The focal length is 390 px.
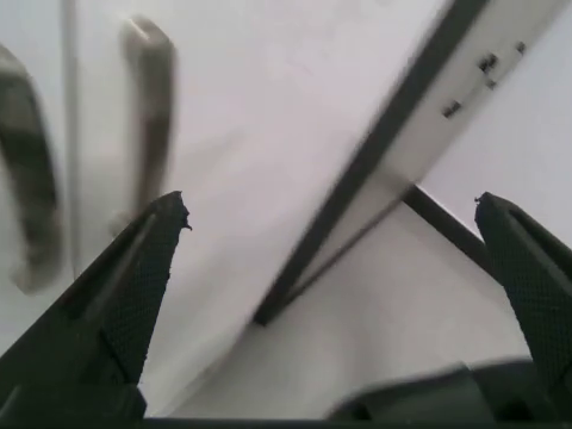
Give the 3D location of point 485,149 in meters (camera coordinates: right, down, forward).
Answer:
(0.548, -0.178, 1.036)

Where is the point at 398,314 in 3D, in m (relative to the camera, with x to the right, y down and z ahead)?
(0.300, 0.265, 1.012)

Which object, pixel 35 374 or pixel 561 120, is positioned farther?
pixel 561 120

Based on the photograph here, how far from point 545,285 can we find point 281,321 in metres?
0.826

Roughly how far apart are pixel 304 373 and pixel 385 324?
0.274 meters

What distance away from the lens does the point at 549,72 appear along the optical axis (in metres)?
0.874

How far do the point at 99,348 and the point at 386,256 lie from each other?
3.642 ft

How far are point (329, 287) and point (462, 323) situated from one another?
40.6cm

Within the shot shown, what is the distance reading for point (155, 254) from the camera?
10.7 centimetres

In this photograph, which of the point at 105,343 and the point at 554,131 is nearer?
the point at 105,343

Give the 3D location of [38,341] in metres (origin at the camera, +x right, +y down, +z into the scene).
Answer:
(-0.047, 0.024, 0.073)

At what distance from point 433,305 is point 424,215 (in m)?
0.322

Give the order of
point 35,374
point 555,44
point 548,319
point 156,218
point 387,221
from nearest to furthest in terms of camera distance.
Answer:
point 35,374
point 548,319
point 156,218
point 555,44
point 387,221

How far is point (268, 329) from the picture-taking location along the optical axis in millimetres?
849

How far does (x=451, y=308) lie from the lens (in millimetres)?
1093

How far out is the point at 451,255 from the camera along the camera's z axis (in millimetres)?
1247

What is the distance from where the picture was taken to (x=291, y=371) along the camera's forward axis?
0.813 meters

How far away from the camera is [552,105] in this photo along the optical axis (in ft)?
2.962

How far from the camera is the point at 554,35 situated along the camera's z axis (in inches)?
32.82

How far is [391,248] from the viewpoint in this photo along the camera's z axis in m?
1.160

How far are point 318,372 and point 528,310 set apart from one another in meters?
0.800

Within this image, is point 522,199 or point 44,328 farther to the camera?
point 522,199

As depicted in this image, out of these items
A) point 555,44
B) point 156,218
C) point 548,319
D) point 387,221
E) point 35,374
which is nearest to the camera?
point 35,374
